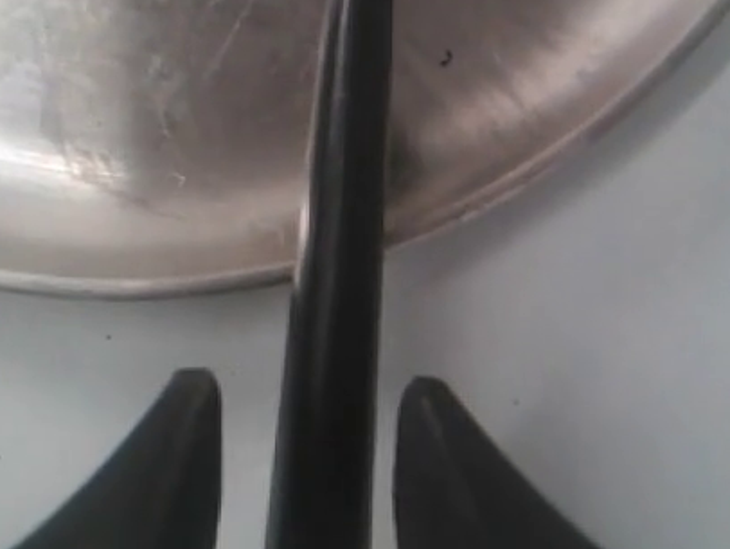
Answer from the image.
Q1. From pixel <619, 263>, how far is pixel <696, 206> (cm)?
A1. Roughly 1.8 cm.

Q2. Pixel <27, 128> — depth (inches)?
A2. The depth is 6.4 in.

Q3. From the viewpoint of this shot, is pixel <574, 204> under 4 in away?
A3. no

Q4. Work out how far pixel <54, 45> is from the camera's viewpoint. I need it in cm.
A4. I'd estimate 16.4 cm.

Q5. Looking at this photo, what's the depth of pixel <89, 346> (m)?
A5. It's 0.166 m away.

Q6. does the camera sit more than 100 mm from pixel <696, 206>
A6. yes

